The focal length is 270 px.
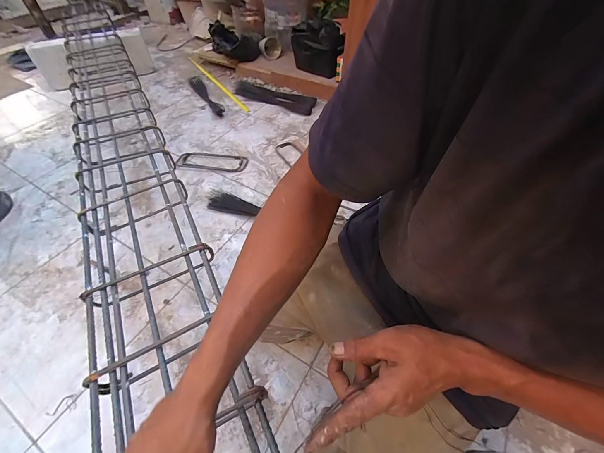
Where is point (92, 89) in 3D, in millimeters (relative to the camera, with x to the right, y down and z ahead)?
(-845, -556, 1101)

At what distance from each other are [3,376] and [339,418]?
2.684 ft

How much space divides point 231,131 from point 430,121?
1.156 metres

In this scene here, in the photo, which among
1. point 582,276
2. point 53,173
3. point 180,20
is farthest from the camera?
point 180,20

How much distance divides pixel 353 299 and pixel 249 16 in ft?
5.893

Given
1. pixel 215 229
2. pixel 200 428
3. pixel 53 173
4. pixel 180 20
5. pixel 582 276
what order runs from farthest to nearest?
1. pixel 180 20
2. pixel 53 173
3. pixel 215 229
4. pixel 200 428
5. pixel 582 276

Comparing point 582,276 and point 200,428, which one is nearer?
point 582,276

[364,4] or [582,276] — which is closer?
[582,276]

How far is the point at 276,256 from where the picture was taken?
279mm

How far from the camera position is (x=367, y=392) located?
0.827 ft

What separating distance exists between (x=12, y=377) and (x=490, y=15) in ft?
3.252

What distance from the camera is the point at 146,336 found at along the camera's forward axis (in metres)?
0.667

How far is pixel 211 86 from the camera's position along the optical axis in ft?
4.842

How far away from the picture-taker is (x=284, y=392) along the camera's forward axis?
60.0cm

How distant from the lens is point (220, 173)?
104.1cm

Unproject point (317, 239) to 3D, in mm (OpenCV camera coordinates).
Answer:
(17, 15, 306)

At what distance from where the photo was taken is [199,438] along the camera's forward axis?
24.2cm

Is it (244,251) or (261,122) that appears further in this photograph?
(261,122)

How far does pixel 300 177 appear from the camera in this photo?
0.293m

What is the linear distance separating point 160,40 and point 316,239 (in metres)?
2.207

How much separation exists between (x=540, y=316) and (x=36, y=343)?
96.3 centimetres

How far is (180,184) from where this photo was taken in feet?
2.367

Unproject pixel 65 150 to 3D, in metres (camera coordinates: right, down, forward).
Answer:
(-0.951, -0.306, 1.098)
